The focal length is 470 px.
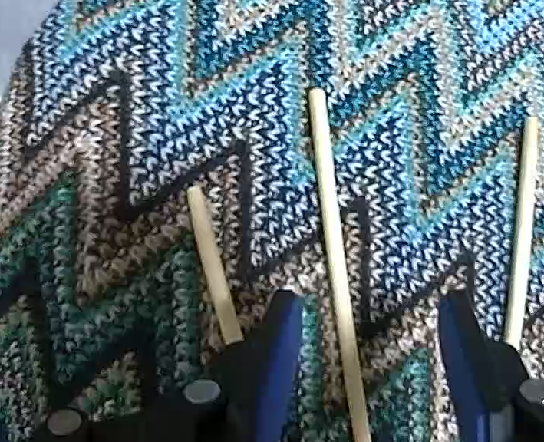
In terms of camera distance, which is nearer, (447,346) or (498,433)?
(498,433)

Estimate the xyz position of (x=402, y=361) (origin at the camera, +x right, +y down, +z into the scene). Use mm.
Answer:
(42, 47, 148)

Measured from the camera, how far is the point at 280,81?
5.96 inches

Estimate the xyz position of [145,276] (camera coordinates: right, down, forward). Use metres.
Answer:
(-0.039, 0.017, 0.140)

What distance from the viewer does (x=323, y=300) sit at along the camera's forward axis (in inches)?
5.85

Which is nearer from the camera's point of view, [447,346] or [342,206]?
[447,346]

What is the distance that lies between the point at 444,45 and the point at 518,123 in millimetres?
41

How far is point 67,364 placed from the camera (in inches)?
5.54

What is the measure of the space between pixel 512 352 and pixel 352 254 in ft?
0.229

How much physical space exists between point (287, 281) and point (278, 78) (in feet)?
0.216

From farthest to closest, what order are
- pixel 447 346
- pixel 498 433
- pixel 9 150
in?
pixel 9 150, pixel 447 346, pixel 498 433

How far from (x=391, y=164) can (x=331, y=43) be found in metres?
0.047

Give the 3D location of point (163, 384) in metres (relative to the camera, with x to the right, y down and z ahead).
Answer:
(-0.036, 0.052, 0.141)

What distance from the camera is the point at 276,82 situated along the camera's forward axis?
0.151 metres

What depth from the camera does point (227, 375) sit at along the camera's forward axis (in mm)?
90

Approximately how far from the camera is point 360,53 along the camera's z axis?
155 mm

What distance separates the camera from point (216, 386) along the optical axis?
0.085m

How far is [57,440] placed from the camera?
72mm

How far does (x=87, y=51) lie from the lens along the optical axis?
135mm

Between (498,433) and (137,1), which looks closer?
(498,433)

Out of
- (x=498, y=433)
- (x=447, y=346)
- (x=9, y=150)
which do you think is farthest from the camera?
(x=9, y=150)

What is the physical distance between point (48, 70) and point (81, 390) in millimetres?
102

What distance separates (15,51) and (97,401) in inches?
27.43
